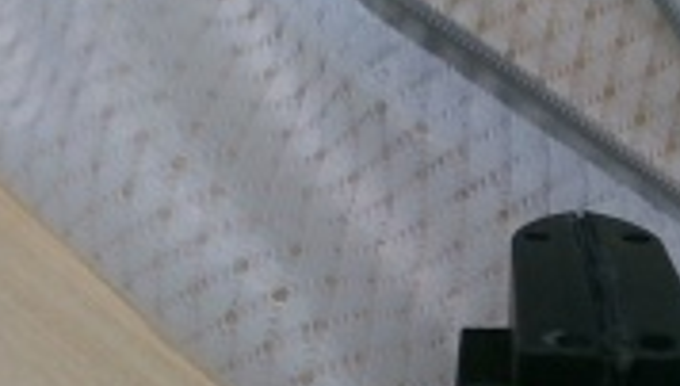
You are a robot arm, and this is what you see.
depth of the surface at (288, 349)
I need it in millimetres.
118
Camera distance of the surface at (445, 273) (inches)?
4.5
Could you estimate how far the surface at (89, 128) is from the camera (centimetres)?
13.5
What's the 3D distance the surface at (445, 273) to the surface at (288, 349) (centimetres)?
2.4
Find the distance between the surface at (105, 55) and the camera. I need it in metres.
0.139
